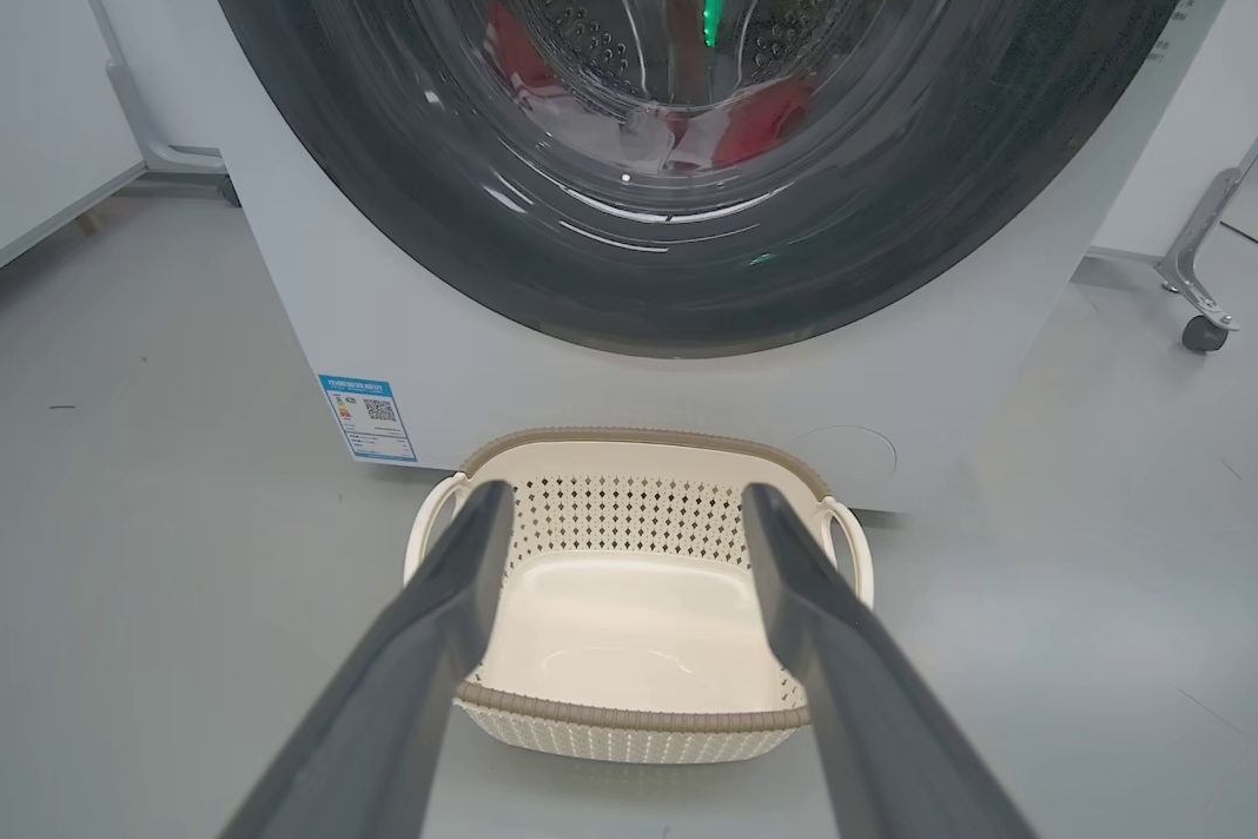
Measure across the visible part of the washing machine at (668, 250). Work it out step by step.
True size ≈ 52.5 cm
Edges: (262, 250), (1085, 250)
Size in pixels = 1085 − 262 = 823 px
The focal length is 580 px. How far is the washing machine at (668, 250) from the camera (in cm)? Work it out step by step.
Distance from the camera = focal length × true size / size in pixels = 580 × 52.5 / 823 = 37.0 cm
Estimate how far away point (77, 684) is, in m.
0.398
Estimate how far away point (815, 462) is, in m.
0.479
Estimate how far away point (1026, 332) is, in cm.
37.8
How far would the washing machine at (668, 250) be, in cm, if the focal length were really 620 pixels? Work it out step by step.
Distance from the camera = focal length × true size / size in pixels = 620 × 52.5 / 823 = 39.6 cm
